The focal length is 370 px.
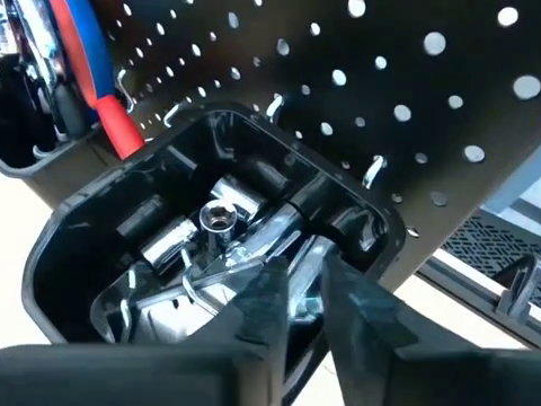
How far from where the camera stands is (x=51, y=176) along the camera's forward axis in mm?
209

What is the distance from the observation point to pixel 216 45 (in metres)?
0.159

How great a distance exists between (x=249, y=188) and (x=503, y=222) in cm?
66.7

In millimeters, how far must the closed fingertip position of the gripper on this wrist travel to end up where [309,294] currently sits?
34

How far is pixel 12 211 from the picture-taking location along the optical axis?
38.8 centimetres

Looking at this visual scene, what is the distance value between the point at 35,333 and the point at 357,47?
360mm

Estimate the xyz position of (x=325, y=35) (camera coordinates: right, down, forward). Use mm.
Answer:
(18, -55, 120)

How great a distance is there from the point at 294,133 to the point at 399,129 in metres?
0.050

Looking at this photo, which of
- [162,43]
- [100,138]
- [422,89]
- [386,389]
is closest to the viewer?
[386,389]

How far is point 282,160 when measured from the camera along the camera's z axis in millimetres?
156

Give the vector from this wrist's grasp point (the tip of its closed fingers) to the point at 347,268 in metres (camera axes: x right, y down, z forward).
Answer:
(0.009, -0.002, -0.017)

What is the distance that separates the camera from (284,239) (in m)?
0.152

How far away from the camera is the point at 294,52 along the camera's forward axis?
0.436 feet

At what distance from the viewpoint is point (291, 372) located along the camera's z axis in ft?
0.379

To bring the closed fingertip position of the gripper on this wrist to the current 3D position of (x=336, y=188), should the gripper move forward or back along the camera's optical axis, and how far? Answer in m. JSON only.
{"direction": "forward", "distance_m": 0.036}

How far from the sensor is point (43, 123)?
0.804ft

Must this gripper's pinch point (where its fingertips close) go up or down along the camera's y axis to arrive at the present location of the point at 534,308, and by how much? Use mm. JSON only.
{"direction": "down", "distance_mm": 81}

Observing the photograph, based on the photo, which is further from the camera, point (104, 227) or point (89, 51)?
point (89, 51)

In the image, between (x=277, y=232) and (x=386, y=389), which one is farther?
(x=277, y=232)

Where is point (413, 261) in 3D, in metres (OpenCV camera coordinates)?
(0.062, 0.025, 0.157)

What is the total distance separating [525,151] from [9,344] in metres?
0.400

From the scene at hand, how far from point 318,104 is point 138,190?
3.11 inches

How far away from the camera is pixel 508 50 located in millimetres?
88

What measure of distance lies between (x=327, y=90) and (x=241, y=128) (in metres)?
0.043

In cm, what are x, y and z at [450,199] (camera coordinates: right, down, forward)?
(6.3, -0.1, 12.7)

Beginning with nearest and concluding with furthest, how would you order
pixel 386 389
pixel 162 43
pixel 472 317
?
pixel 386 389 → pixel 162 43 → pixel 472 317
